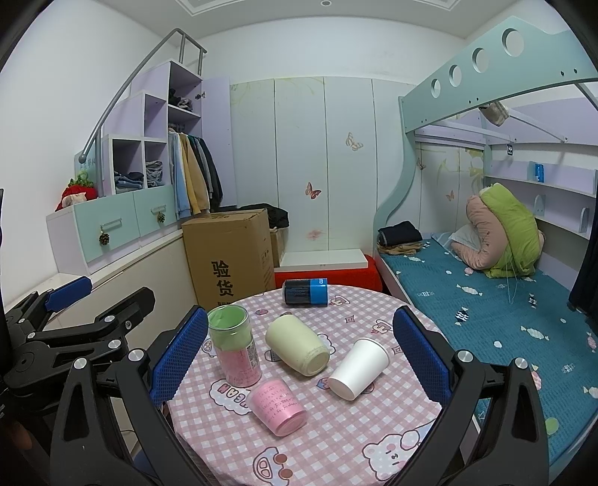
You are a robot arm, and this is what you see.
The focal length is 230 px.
Which way would you flick the white paper cup seen at (366, 360), left or right from the camera's view, to shrink its gap to the pink cup seen at (273, 402)?
left
Does the blue-black can seen at (302, 291) fail to be farther from the camera than the white paper cup seen at (366, 360)?
no
If a strip of tape covers one side edge of the picture far enough to hide the white paper cup seen at (366, 360) but not the pink cup seen at (273, 402), which edge is it on: right or left?
right
